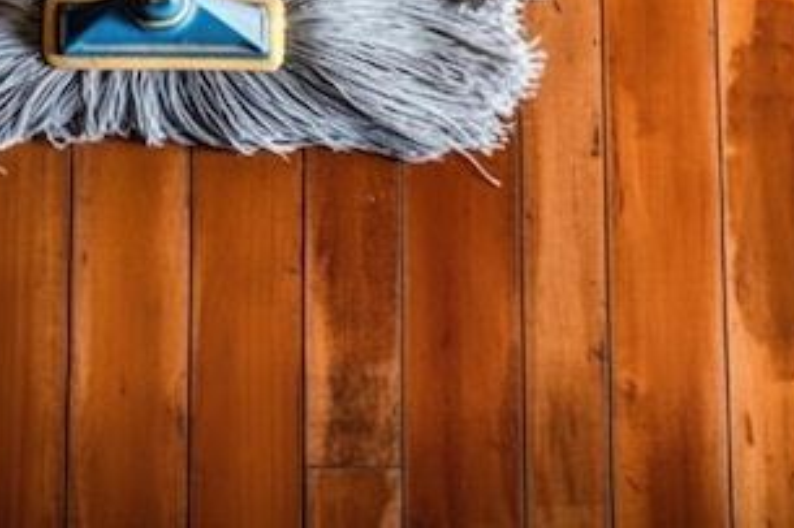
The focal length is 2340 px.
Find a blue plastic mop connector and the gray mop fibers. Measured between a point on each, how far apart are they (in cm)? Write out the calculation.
Blue plastic mop connector: pixel (165, 24), depth ≈ 193.2 cm
Gray mop fibers: pixel (334, 81), depth ≈ 201.6 cm
Offset across the image ≈ 14.2 cm
Depth offset = 201.6 - 193.2 = 8.4 cm
Straight-line distance = √(offset across the image² + depth offset²) = √(14.2² + 8.4²) = 16.5 cm
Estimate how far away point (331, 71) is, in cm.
201.7
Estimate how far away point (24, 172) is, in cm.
205.9
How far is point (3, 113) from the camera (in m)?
2.011
